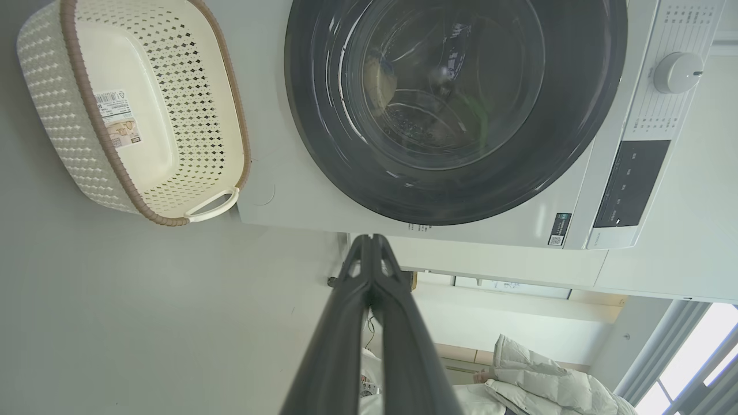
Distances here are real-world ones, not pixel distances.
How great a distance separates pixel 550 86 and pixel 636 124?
0.15m

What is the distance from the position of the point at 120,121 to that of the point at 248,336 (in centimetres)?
64.7

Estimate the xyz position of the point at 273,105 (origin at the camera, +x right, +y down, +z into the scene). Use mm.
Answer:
(-172, -173, 506)

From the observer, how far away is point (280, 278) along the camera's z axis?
3.250 feet

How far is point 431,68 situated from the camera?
46.9 cm

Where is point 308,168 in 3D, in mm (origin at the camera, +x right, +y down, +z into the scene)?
(-117, -64, 544)

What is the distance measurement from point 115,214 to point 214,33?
0.32 m

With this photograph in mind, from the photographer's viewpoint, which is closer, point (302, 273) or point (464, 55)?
point (464, 55)

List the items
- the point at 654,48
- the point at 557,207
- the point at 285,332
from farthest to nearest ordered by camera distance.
the point at 285,332 → the point at 557,207 → the point at 654,48

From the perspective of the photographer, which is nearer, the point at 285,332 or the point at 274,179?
the point at 274,179

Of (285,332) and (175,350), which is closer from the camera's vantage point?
(175,350)

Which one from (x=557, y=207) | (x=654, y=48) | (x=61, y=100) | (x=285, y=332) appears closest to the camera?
(x=61, y=100)

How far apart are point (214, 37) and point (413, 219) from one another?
0.43 metres

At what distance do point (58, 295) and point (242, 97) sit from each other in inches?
15.61

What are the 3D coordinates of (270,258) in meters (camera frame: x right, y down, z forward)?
(-0.320, 0.186, 0.921)

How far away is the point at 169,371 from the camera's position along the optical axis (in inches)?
20.98

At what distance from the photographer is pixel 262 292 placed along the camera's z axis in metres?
0.89

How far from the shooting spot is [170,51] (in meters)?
0.42

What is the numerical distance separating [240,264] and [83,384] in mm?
401

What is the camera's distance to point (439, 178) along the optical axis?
1.630 ft

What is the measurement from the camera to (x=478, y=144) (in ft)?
1.57

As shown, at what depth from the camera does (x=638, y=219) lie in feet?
1.50

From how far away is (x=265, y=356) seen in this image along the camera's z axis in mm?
914
